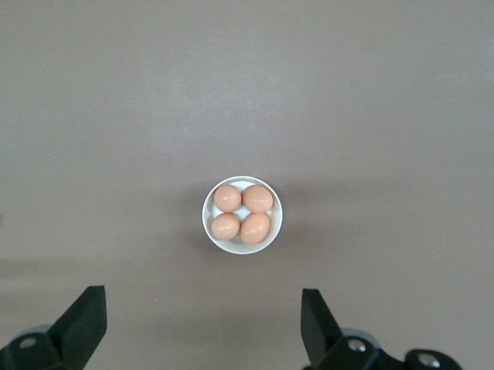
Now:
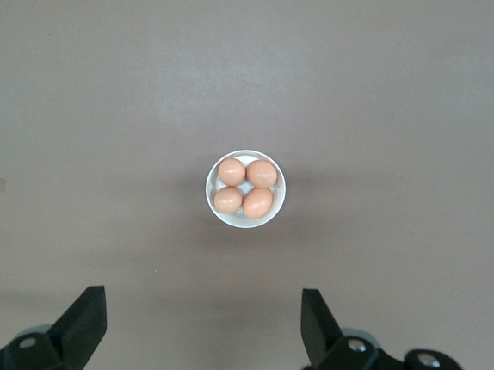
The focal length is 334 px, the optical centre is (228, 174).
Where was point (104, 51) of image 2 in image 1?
[97, 84]
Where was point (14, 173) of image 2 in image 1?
[12, 208]
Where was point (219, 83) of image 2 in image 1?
[211, 111]
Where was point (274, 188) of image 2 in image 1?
[271, 212]
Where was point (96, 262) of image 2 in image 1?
hidden
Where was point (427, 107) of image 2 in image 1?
[419, 124]
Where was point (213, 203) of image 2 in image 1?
[211, 230]
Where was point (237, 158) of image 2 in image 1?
[233, 184]
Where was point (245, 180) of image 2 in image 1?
[242, 205]
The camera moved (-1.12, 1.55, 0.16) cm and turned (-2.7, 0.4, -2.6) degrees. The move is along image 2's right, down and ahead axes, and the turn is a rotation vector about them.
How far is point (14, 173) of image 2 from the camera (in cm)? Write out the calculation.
Same point in image 1: (12, 208)
Lens distortion: small
With the camera's turn undone = (12, 208) rotated by (2.7, -0.4, 2.6) degrees = (8, 182)
Parallax in y = 182 - 173 = 9 px, too small to triangulate
Estimated depth ~ 55.1 cm
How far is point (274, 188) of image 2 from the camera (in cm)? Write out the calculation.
Same point in image 1: (271, 212)
Lens distortion: small
With the camera's turn undone = (271, 212) rotated by (2.7, -0.4, 2.6) degrees = (267, 198)
Parallax in y = 198 - 188 = 10 px
Pixels from centre = 198 - 174 = 24 px
Depth = (focal length * move down - pixels from centre * move ahead) / parallax = (334 * 1.55 - 24 * 0.16) / 10 = (517.7 - 3.84) / 10 = 513.86 / 10 = 51.4 cm
